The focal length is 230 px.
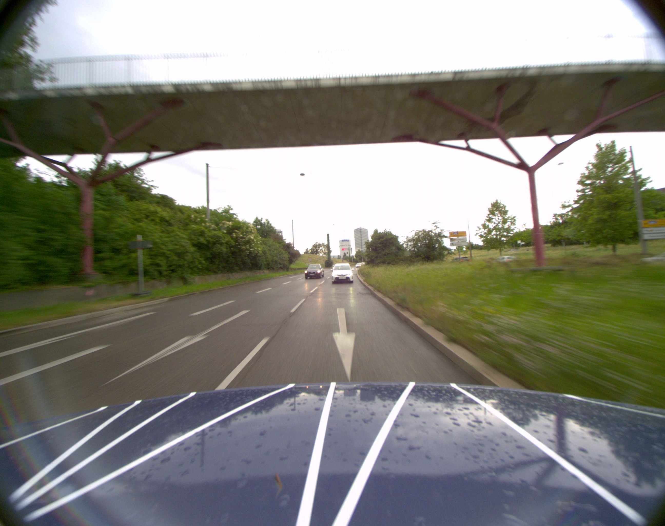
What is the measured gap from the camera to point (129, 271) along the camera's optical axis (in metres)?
12.1

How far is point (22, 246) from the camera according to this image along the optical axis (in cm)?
817

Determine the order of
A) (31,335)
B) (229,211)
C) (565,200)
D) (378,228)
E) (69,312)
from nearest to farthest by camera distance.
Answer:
(31,335), (69,312), (229,211), (565,200), (378,228)

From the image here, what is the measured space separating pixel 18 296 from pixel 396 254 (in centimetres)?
2670

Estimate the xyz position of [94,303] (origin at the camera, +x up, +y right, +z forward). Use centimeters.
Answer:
(-159, -1010, 986)

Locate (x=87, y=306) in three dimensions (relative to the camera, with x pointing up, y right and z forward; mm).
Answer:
(-1613, -9827, 9311)

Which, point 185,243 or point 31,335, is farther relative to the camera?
point 185,243

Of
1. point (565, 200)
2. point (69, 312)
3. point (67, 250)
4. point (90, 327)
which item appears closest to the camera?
point (90, 327)

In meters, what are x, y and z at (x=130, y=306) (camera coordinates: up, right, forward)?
(-1.66, -8.36, 9.60)

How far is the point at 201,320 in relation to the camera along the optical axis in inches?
298

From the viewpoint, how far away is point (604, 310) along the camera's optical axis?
4311mm

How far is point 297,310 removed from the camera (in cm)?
861

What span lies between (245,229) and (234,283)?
5352 millimetres

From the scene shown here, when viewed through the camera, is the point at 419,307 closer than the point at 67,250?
Yes

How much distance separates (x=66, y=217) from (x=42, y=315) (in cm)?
582

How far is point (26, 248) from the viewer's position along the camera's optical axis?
27.1ft

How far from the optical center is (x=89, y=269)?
1047 centimetres

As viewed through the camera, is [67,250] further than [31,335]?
Yes

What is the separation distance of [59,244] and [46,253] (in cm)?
52

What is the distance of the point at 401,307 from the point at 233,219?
62.0 ft

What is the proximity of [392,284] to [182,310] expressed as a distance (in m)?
9.25

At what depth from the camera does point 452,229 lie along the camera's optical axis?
25866mm

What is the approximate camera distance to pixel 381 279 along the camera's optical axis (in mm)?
14413
